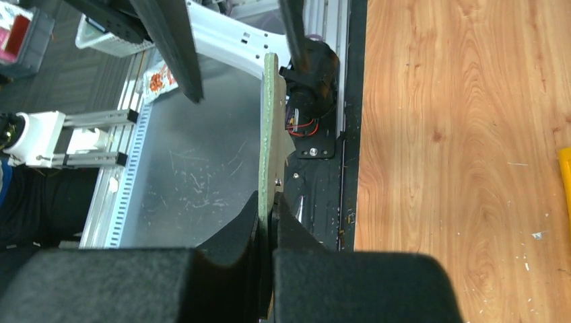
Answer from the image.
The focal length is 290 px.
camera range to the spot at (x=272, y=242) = 8.2 cm
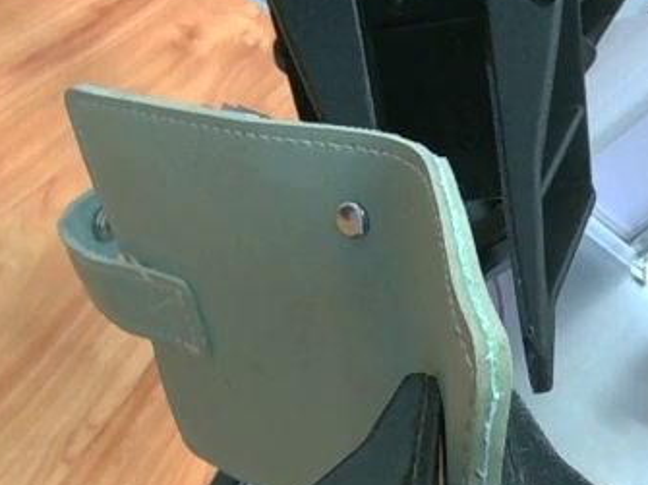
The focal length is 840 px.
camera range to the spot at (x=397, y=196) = 13.0 cm
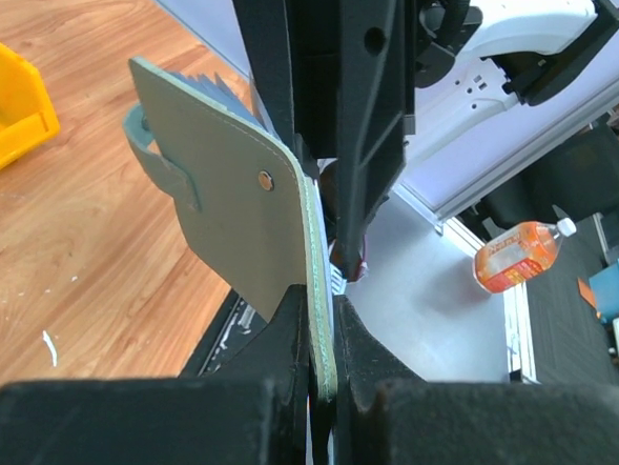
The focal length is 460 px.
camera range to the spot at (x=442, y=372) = 70.2 cm
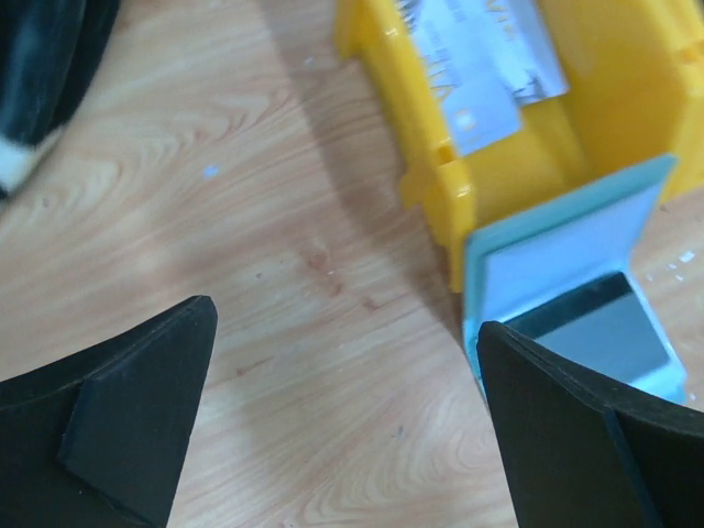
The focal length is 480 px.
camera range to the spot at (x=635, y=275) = 26.8 cm
